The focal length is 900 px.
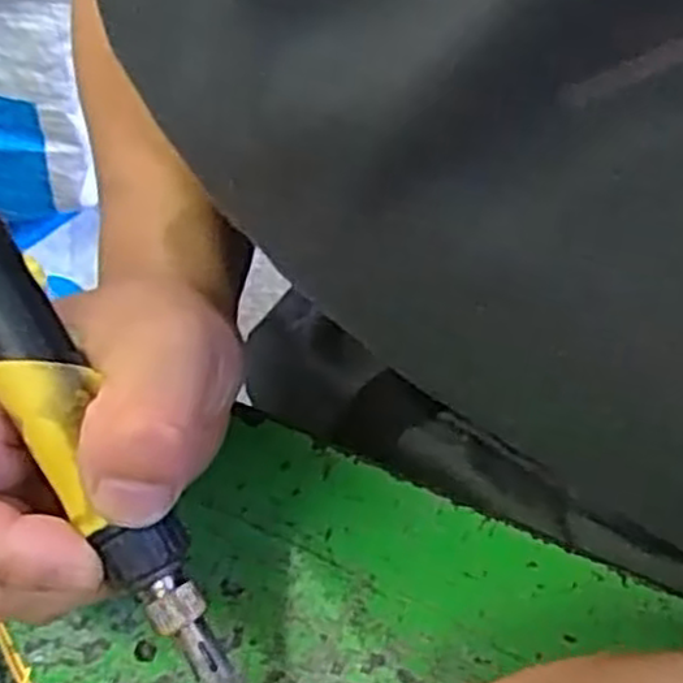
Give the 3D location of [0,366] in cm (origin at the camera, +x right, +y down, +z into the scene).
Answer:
(-7.2, 0.5, 20.0)

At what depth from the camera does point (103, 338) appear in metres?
0.211

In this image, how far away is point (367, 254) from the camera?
19.1cm

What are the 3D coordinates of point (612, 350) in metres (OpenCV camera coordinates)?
(0.051, 0.002, 0.164)

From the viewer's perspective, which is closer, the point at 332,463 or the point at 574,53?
the point at 574,53

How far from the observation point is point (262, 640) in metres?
0.239

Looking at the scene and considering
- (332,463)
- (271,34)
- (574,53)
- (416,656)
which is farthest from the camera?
(332,463)

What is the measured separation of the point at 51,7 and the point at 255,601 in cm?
58.0

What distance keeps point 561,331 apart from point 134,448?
0.288 feet

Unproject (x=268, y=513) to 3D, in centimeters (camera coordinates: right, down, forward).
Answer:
(-2.0, 5.0, 26.3)

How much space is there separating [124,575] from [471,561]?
9.6 centimetres

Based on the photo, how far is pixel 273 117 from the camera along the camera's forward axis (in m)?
0.189

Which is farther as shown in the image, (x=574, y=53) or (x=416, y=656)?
(x=416, y=656)

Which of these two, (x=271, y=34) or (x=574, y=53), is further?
(x=271, y=34)

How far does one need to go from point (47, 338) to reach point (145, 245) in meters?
0.071

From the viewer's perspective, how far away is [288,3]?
7.00 inches

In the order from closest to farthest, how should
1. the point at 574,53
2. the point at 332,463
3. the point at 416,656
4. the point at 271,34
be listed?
1. the point at 574,53
2. the point at 271,34
3. the point at 416,656
4. the point at 332,463

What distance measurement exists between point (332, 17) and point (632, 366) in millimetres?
87

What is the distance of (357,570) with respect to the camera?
247mm

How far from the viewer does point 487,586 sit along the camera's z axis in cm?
24.0

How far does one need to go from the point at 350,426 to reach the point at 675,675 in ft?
0.564

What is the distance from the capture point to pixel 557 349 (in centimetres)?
17.3

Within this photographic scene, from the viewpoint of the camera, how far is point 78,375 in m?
0.202
